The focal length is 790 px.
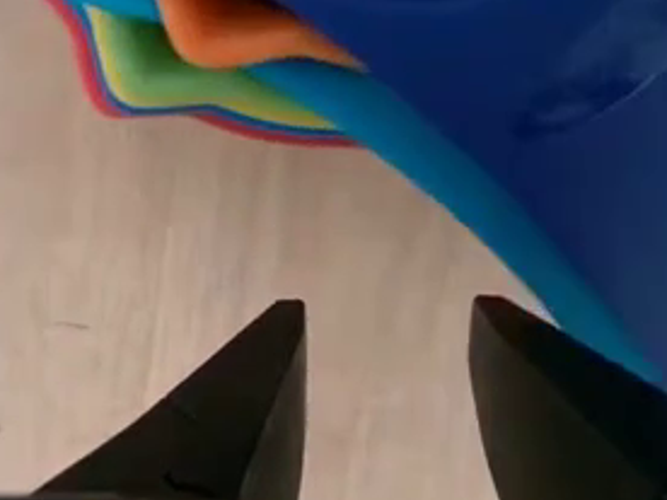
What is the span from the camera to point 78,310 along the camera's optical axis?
0.525 ft

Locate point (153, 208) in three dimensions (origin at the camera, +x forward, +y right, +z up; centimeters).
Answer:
(15.5, -3.6, 0.8)

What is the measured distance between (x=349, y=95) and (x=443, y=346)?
9.8 centimetres

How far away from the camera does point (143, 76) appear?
0.087 metres

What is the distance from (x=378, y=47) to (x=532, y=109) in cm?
1.8

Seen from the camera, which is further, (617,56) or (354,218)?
(354,218)

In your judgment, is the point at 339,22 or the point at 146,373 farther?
the point at 146,373

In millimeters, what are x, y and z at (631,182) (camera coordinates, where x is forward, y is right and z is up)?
(90, 34, 8)

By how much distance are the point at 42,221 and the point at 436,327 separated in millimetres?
84

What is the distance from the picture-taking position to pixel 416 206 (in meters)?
0.160

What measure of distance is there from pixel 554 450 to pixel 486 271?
0.091 metres

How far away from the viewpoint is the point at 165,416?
71mm

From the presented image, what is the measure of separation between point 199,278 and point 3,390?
0.157 feet

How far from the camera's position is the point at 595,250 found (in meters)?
0.093

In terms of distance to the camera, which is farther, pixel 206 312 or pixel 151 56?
pixel 206 312

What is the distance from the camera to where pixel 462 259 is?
0.541ft

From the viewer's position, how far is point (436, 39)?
7.8 cm

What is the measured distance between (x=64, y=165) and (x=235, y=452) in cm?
10.1

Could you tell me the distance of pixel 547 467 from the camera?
8.0cm

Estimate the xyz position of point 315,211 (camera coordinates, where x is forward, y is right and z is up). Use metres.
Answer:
(0.158, -0.004, 0.008)

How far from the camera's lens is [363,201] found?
0.521ft
